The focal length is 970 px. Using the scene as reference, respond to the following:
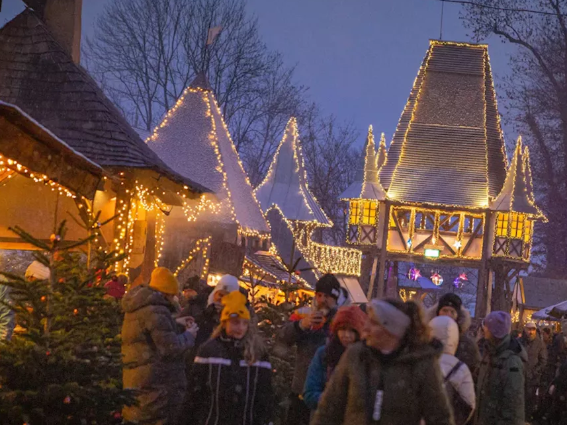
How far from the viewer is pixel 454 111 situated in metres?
42.7

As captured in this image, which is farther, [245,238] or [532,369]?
[245,238]

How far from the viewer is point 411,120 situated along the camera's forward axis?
43.3 metres

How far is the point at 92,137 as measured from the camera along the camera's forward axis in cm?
1531

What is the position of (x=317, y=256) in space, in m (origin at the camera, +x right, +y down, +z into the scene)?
(1.47, 1.86, 41.45)

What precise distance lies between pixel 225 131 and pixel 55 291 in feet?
56.8

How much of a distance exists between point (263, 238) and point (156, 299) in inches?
891

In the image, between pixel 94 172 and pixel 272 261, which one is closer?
pixel 94 172

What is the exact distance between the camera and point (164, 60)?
152ft

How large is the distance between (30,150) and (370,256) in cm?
3304

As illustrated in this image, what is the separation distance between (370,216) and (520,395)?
1366 inches

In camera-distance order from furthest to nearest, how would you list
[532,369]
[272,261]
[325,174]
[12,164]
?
[325,174]
[272,261]
[532,369]
[12,164]

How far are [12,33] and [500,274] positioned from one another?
29.4 metres

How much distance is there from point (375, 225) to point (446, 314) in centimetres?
3321

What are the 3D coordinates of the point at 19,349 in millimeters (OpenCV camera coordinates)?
(-1755, 912, 6577)

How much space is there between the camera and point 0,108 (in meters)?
8.50

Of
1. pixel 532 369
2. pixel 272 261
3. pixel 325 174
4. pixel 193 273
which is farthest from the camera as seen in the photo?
pixel 325 174

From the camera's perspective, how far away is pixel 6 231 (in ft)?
49.1

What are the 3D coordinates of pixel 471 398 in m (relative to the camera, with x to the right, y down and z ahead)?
(1.40, 1.39, 7.21)

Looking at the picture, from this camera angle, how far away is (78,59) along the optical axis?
2026 cm

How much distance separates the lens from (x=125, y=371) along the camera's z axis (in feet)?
27.0

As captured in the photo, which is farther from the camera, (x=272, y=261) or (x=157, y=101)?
(x=157, y=101)

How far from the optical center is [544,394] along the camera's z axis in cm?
776
